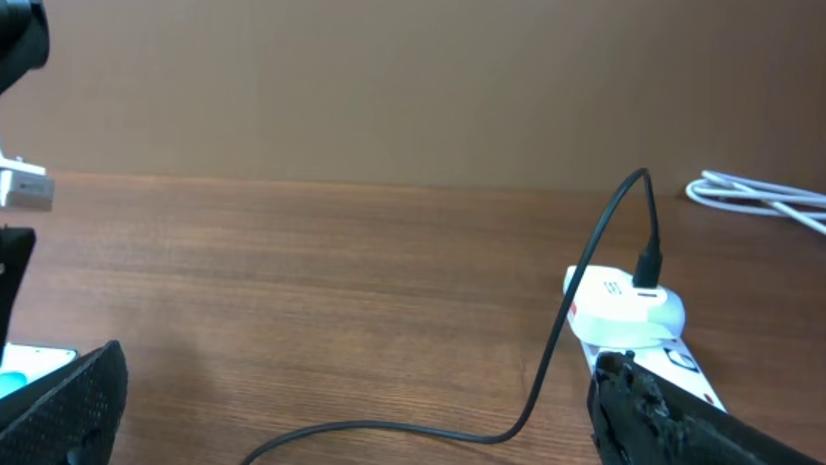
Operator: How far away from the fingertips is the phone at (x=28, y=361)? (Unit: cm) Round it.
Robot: about 36 cm
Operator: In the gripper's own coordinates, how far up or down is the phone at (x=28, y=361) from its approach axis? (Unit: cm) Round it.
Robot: down: 18 cm
